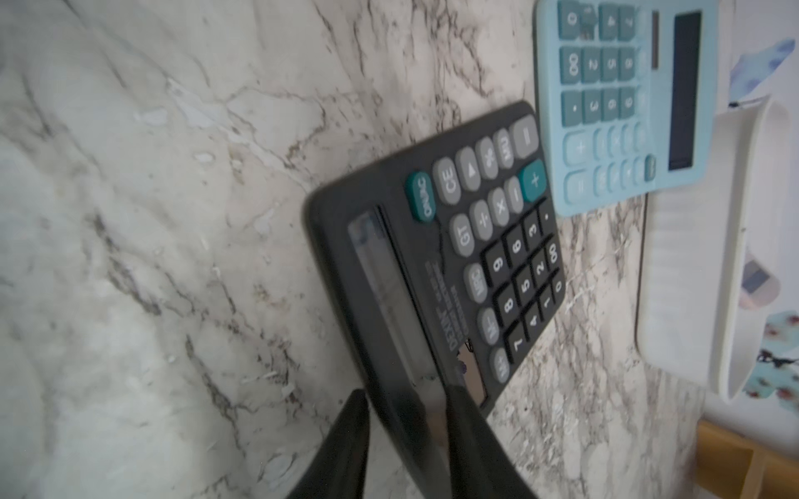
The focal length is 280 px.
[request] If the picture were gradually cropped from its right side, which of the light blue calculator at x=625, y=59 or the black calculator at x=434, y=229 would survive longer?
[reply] The black calculator
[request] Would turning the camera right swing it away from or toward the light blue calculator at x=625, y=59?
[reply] Toward
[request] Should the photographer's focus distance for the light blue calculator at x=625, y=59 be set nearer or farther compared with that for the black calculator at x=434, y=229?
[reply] Farther
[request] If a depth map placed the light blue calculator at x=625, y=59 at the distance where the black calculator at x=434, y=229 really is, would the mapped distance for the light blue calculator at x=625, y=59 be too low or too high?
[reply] Too low
